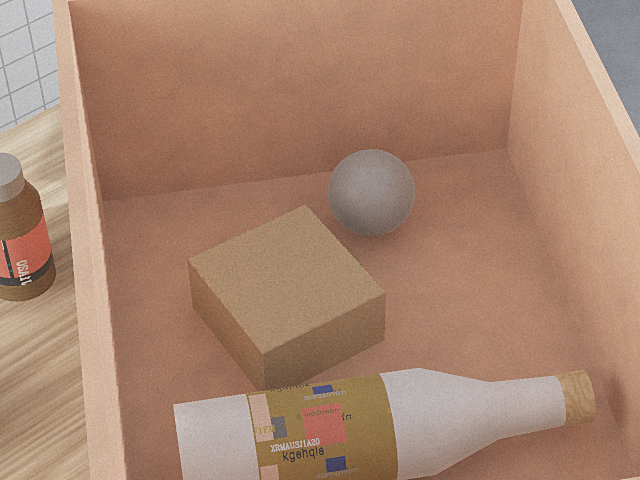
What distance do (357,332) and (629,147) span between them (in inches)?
8.00

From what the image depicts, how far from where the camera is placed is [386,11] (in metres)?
0.882

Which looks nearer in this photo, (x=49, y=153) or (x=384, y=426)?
(x=384, y=426)

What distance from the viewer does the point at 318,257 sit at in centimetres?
85.5

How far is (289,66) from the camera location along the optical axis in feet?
2.953

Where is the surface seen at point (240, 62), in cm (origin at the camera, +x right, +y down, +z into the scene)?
(-5.0, -11.2, 89.1)

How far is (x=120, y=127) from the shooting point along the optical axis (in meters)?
0.911

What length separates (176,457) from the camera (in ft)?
2.660

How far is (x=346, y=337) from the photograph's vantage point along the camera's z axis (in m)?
0.842

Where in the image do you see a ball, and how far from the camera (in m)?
[371, 192], 0.890 m

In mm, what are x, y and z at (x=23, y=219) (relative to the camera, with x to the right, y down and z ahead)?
(-179, -12, 853)

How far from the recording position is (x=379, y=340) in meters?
0.865

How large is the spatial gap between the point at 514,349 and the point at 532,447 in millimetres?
73

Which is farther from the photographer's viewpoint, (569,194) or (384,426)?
(569,194)

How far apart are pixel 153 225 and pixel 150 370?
0.403ft

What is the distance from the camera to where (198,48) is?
87.7 centimetres

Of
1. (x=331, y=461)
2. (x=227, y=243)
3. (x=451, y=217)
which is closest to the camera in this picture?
(x=331, y=461)

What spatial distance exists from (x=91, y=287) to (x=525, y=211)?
36.6 centimetres

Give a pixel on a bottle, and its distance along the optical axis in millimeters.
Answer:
(370, 425), 756 millimeters
